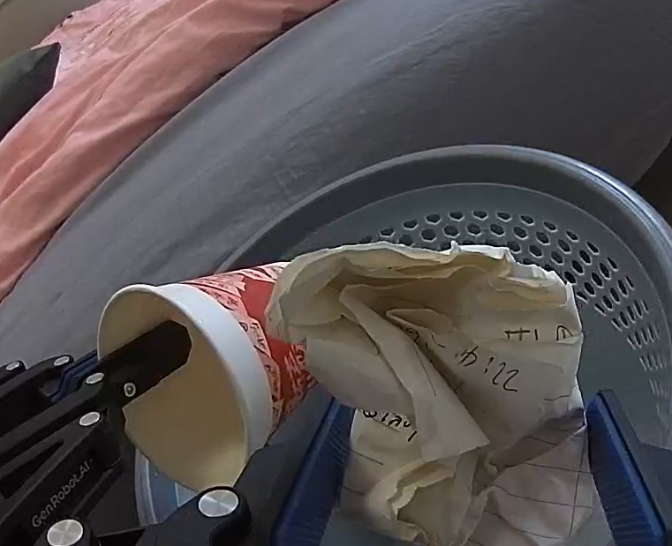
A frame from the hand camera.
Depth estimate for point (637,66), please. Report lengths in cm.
45.9
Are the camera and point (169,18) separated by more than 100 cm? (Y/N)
N
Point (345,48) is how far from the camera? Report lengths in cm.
40.5
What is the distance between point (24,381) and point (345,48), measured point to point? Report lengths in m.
0.336
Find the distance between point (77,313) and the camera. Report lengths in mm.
352
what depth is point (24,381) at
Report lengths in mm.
181
